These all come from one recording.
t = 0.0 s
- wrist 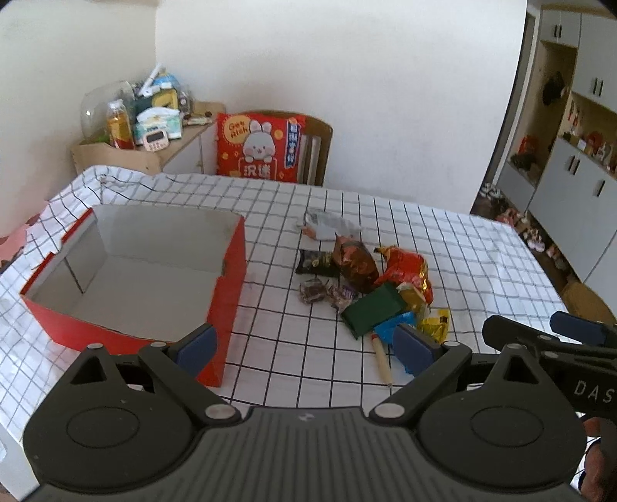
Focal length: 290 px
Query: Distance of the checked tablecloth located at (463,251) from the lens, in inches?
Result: 22.2
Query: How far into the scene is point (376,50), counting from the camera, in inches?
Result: 36.8
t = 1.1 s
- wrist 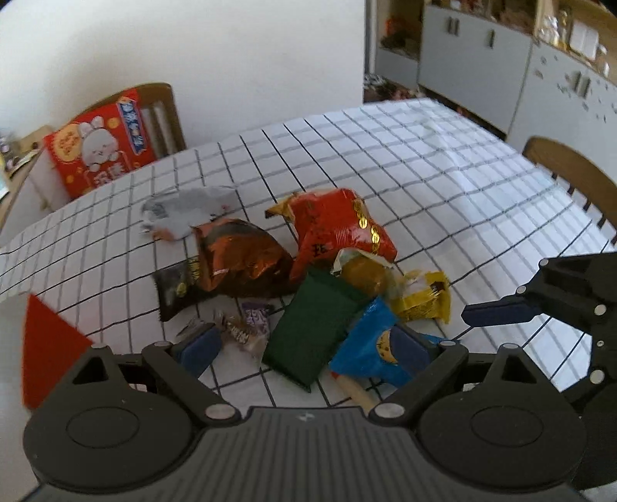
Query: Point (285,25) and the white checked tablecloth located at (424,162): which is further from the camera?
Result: point (285,25)
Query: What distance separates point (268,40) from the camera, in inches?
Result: 33.1
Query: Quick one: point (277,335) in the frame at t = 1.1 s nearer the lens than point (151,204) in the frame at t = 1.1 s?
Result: yes
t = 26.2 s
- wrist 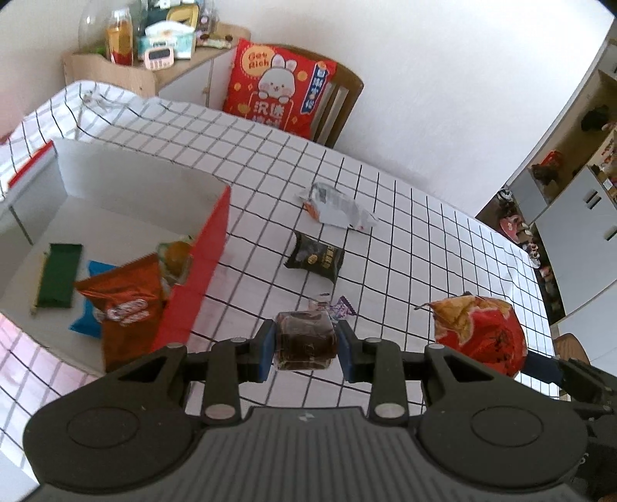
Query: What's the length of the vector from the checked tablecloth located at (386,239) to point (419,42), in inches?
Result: 34.2
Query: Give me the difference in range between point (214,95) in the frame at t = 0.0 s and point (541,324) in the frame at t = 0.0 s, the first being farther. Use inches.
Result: 26.8
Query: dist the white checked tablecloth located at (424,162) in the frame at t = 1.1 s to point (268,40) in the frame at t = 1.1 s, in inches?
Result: 34.1
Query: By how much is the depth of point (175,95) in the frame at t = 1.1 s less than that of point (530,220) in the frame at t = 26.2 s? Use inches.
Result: 50.1
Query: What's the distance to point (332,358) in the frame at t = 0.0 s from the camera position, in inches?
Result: 14.3
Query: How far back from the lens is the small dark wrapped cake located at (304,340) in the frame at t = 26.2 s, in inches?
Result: 5.1
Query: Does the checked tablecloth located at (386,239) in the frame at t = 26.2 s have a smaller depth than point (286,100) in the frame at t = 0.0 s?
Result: yes
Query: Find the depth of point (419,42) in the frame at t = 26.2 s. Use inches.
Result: 30.6
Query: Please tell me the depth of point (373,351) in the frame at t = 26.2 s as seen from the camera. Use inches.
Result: 3.8
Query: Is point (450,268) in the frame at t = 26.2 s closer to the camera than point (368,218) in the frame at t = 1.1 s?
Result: no
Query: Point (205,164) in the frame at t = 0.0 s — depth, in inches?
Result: 40.3
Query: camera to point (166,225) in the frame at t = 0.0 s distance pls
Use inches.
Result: 16.3
